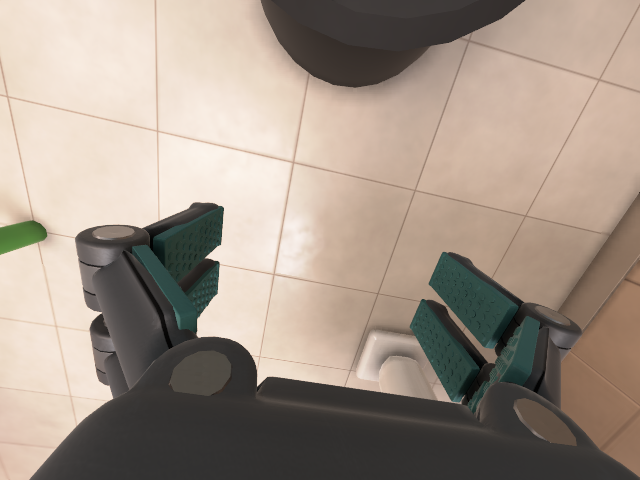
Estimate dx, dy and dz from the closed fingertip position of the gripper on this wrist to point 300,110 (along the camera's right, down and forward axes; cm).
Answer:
(-4.8, -31.4, 41.4)

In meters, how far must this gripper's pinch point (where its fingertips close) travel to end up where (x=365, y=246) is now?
0.551

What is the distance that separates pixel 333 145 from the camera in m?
0.570

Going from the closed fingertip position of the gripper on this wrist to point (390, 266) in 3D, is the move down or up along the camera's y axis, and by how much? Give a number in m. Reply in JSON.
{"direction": "down", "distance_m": 0.059}

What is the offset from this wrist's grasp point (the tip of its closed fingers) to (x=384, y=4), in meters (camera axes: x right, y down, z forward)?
(0.059, -0.245, 0.100)

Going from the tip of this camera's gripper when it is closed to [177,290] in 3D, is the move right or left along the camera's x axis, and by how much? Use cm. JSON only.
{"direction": "left", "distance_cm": 3.5}

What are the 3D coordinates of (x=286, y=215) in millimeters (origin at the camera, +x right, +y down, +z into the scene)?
(-89, -65, 629)

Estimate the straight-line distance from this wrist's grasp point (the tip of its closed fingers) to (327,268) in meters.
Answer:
0.563

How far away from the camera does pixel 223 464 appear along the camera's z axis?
0.080 feet

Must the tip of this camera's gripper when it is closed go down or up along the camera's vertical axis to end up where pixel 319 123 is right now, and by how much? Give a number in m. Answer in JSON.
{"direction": "up", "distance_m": 0.290}

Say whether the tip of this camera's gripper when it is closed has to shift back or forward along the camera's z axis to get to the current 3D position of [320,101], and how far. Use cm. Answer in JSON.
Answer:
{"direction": "forward", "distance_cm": 40.8}

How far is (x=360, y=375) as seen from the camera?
31.00 inches

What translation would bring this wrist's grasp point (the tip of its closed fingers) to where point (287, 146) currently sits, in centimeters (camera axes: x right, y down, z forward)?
(-8.2, -24.2, 44.1)

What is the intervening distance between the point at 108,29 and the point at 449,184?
0.827 metres

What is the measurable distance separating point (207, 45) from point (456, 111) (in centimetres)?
56.6

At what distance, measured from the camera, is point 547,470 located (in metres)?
0.031

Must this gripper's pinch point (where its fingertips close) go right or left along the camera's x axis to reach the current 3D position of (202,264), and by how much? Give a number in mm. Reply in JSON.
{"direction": "left", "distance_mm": 61}

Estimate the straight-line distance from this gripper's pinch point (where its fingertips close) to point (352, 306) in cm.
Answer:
64.3

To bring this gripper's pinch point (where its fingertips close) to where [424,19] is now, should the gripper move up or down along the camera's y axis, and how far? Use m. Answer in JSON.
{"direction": "up", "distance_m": 0.236}

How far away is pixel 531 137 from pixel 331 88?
0.495 metres
